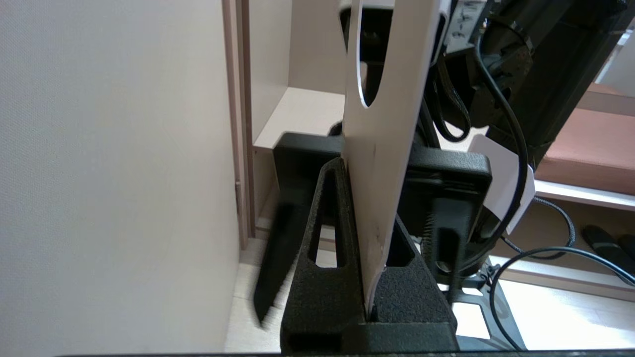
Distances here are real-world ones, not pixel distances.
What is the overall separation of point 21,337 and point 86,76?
0.260 metres

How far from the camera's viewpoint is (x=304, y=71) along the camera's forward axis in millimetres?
1381

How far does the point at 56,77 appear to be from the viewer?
0.304m

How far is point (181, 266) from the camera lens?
2.106ft

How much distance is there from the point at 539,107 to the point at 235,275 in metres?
0.987

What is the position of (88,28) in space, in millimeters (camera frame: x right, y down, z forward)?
(-241, -158, 337)

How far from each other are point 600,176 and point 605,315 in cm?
52.2

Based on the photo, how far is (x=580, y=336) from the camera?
1.085 meters

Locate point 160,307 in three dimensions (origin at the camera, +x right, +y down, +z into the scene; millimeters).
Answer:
(-278, 227, 567)

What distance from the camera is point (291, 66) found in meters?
1.376

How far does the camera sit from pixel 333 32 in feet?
4.190

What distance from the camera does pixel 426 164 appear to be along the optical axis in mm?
171

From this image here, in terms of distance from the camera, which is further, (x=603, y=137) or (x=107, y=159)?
(x=603, y=137)

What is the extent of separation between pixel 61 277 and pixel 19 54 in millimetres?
217

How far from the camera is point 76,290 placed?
358 mm

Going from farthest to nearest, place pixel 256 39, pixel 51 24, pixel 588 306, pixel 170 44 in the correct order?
pixel 588 306
pixel 256 39
pixel 170 44
pixel 51 24

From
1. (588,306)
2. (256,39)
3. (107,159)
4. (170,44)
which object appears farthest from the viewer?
(588,306)

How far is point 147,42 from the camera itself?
447 mm

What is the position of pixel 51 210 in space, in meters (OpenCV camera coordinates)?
(-0.260, 0.031, 0.312)

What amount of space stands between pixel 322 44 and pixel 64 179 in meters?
1.157

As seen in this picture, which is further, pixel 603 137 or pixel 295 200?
pixel 603 137

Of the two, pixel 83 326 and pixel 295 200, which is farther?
pixel 83 326

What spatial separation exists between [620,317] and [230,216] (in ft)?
4.649
